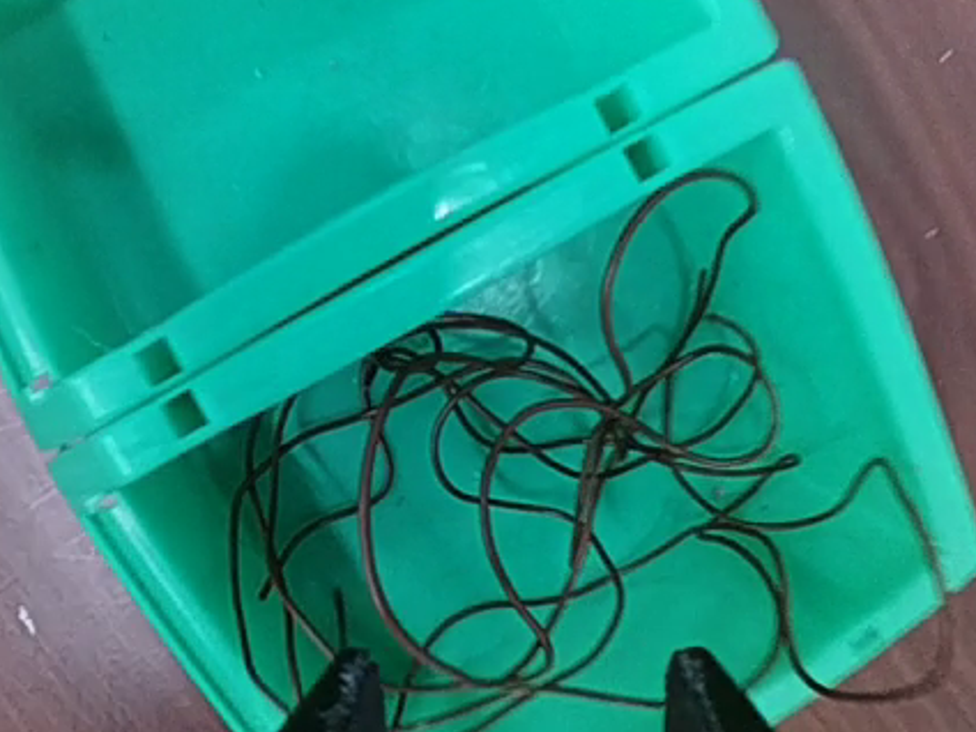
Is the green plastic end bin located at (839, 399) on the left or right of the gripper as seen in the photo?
right
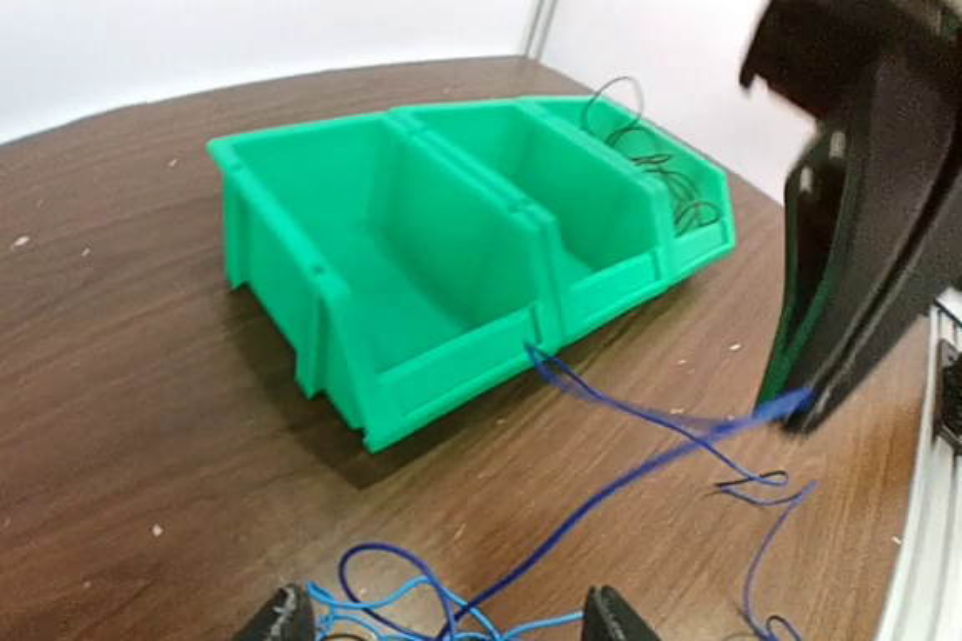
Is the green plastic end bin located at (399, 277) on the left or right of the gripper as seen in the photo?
left
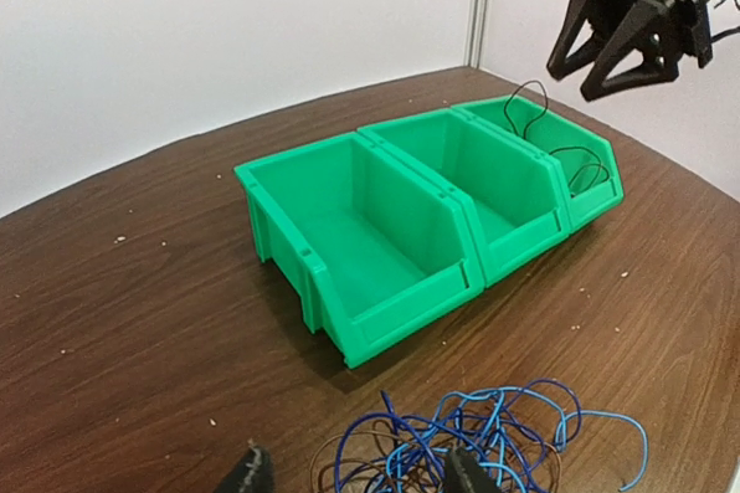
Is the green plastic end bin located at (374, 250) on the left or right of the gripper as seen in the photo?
right
